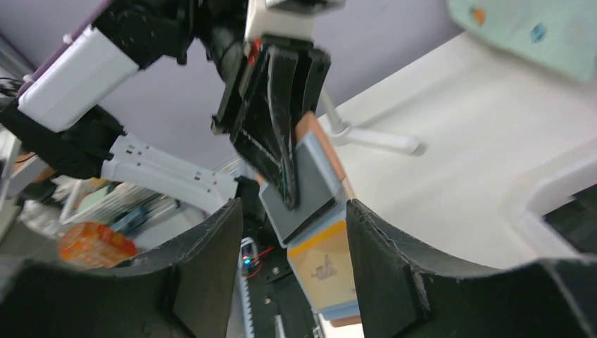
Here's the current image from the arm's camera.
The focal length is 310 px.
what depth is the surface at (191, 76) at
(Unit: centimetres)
69.0 cm

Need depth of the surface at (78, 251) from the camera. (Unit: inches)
26.5 in

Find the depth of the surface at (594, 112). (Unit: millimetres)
469 mm

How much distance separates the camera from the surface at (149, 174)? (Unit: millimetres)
445 mm

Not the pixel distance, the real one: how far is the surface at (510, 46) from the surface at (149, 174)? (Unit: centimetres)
64.5 cm

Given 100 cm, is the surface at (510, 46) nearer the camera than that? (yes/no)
yes

